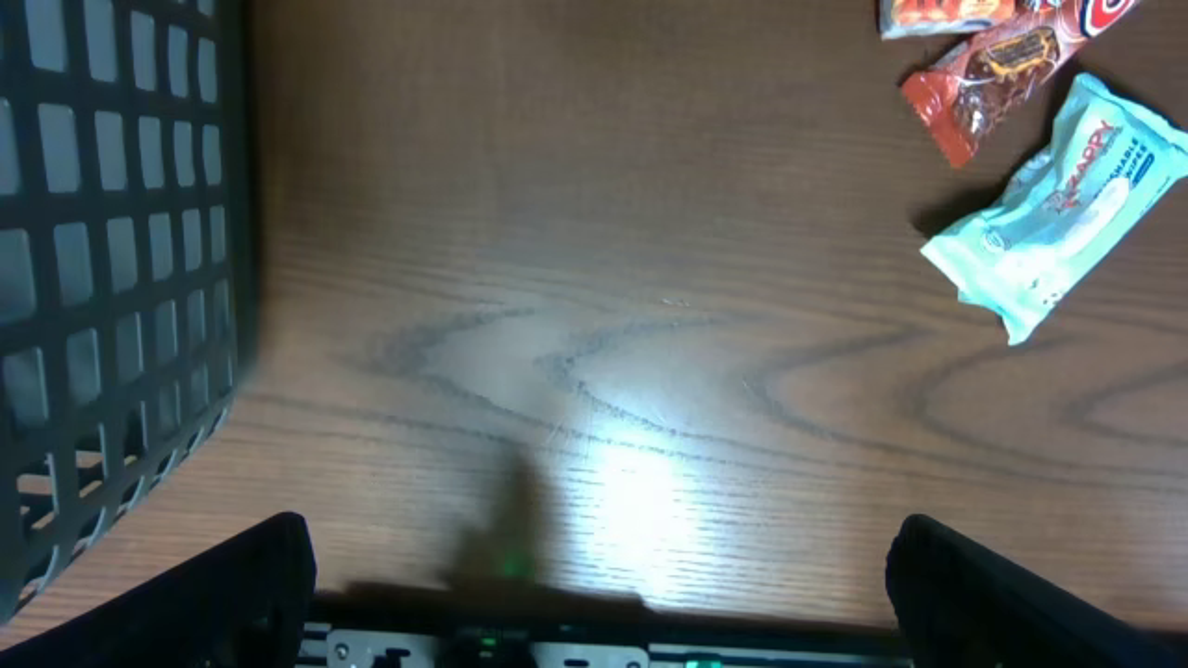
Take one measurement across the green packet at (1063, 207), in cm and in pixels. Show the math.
Actual size ~ 5.7 cm
Opposite edges: (1021, 169), (1109, 249)
Size in the image = sqrt((1109 - 1021)**2 + (249 - 169)**2) = 119 px
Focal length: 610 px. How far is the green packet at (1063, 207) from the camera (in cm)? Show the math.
Distance = focal length * actual size / size in the image = 610 * 5.7 / 119 = 29.2 cm
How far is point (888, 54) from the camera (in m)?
0.31
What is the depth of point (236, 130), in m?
0.30
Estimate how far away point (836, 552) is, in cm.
38.0
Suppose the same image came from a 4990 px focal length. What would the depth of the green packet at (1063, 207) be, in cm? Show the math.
Distance = focal length * actual size / size in the image = 4990 * 5.7 / 119 = 239.0 cm
